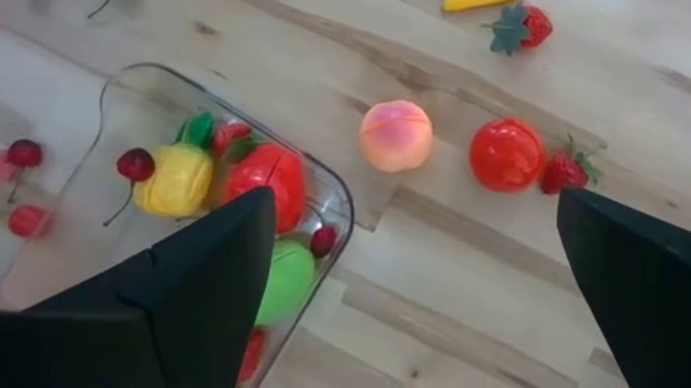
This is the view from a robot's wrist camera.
Prompt: After a left-right flip of the image, is the strawberry at 569,170 to the right or left of the red cherry at 325,235?
Response: left

Prompt: If this photo were flipped vertically, which side of the peach would the red tomato at 508,147 appear on, left or right?
Response: right

Prompt: Trimming the picture strip by strip from its bottom, does the peach survive longer than the red cherry at 325,235?
Response: yes

Prompt: Reading across the image the way English is read, which one comes earlier, the peach or the strawberry at 569,170?
Response: the peach

Prompt: Which side edge of the frame is the red tomato at 508,147 farthest from: right or left?
Response: left

